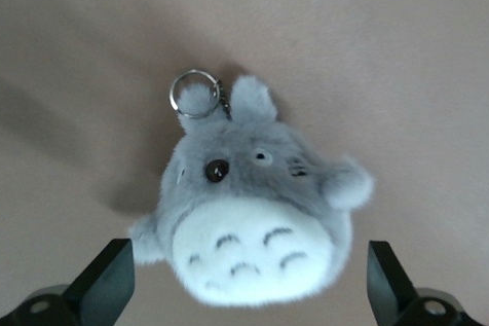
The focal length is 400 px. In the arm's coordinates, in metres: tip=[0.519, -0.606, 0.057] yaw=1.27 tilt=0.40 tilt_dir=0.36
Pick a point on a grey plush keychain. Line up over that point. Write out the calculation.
Grey plush keychain: pixel (249, 216)
Going straight down, the gripper lands at: (250, 263)
Offset right in the image ≈ -0.001 m
Offset up in the image ≈ 0.027 m
Image right, in the arm's axes = (cos(yaw), sin(yaw)) = (cos(1.27), sin(1.27)) = (0.296, 0.955)
Image up, in the arm's axes = (-sin(yaw), cos(yaw)) = (-0.955, 0.296)
Move = offset right * image right + offset up * image up = -0.001 * (0.296, 0.955) + 0.027 * (-0.955, 0.296) = (-0.026, 0.007) m
Goal = tip + move = (0.519, -0.606) + (-0.026, 0.007) = (0.493, -0.599) m
Distance to move = sqrt((-0.026)^2 + 0.007^2) = 0.027 m
Lined up already (within 0.02 m)? 0.027 >= 0.02, so no
